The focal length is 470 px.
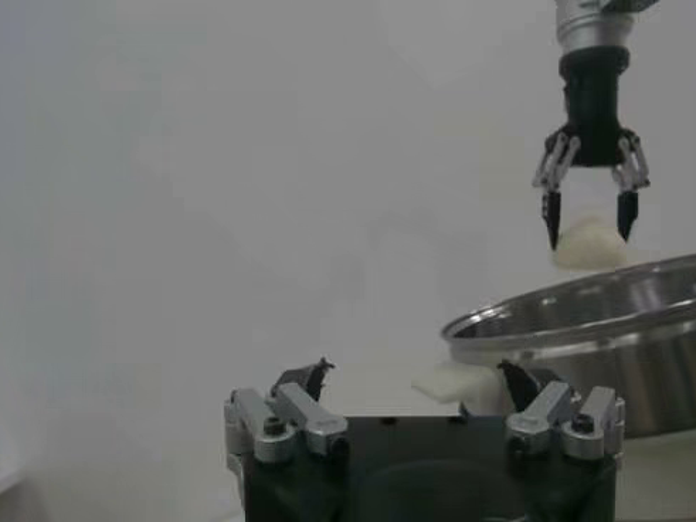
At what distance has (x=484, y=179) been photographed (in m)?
0.777

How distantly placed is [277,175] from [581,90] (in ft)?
1.472

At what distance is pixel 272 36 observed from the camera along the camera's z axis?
743 millimetres

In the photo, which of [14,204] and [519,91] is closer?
[14,204]

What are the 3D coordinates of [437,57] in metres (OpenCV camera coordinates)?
(0.152, -0.345, 0.781)

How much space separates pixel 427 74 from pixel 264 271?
0.423 metres

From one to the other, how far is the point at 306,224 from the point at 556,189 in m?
0.398

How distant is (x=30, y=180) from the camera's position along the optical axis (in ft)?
2.204

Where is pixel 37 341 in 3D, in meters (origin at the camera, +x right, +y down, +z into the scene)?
(-0.414, 0.107, 0.660)

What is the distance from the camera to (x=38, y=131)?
2.223 feet

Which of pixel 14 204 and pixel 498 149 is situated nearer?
pixel 14 204

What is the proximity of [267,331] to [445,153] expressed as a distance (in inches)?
15.98

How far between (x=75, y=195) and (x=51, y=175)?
0.040 m

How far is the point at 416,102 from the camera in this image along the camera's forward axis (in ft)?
2.526

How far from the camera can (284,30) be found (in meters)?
0.747

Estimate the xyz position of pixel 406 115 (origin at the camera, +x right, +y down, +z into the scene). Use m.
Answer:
(0.097, -0.240, 0.766)

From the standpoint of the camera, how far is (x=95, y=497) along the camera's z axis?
66.4 cm

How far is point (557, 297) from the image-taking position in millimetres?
492

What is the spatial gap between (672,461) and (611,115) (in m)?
0.318

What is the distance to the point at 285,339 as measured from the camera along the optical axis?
71.5 centimetres
